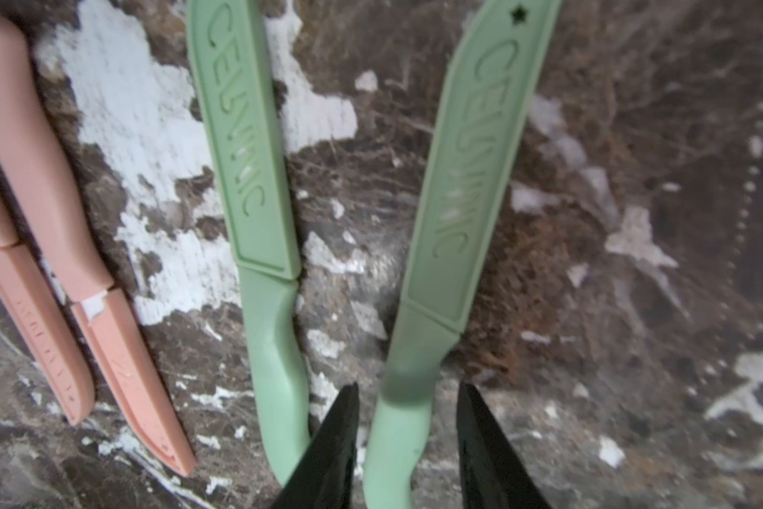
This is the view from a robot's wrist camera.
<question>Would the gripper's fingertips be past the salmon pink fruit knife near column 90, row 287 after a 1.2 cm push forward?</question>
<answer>no</answer>
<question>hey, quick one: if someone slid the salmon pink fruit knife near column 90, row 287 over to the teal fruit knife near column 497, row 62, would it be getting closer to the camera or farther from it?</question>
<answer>closer</answer>
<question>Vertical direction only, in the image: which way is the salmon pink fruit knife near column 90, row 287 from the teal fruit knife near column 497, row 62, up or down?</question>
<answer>down</answer>
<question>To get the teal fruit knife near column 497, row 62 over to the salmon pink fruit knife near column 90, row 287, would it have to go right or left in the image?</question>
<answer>left</answer>
